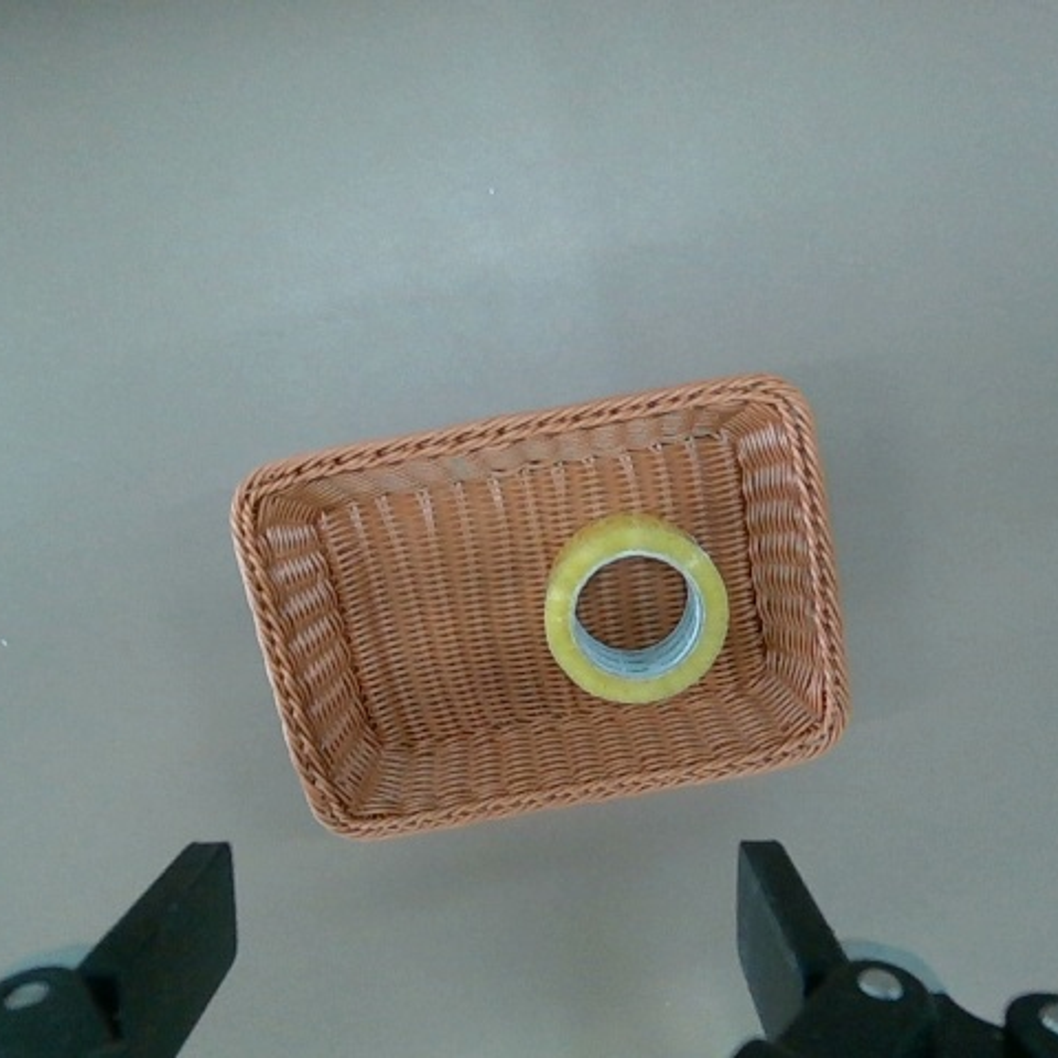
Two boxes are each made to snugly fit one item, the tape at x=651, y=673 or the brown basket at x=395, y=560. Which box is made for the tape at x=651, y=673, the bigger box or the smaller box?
the smaller box
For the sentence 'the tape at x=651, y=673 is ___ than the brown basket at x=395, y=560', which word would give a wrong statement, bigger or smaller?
bigger
